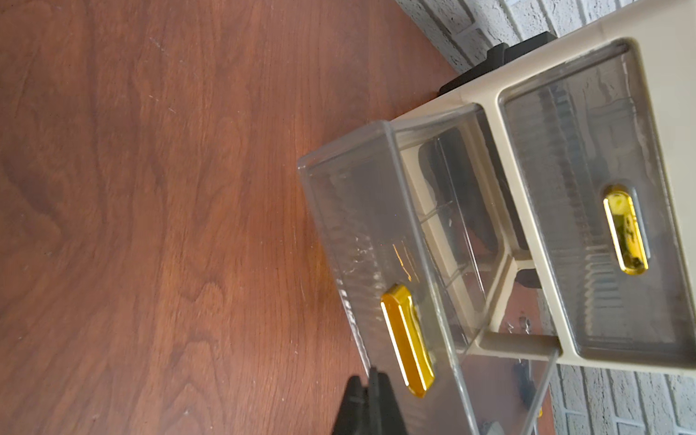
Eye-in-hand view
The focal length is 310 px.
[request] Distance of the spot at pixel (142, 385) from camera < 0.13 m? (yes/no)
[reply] no
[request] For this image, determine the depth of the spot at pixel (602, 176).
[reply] 0.176 m
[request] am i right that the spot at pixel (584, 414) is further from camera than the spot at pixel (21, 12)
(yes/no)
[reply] yes
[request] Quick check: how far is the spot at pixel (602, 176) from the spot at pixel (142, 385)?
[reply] 0.283 m
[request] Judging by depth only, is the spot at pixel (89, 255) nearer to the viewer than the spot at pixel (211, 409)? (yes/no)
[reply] yes
